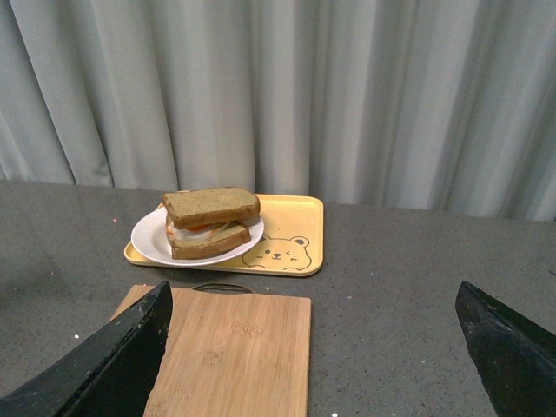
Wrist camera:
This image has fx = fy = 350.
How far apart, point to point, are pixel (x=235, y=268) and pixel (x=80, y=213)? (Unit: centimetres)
37.0
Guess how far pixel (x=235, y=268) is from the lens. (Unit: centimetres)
50.8
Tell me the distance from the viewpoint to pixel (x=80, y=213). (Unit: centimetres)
66.9
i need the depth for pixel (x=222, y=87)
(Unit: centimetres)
58.8
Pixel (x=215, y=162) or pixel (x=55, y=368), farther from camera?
pixel (x=215, y=162)
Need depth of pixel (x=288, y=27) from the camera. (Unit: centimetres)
54.0
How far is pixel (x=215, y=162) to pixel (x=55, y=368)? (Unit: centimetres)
62.1
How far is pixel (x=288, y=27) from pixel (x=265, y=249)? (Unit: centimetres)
35.3
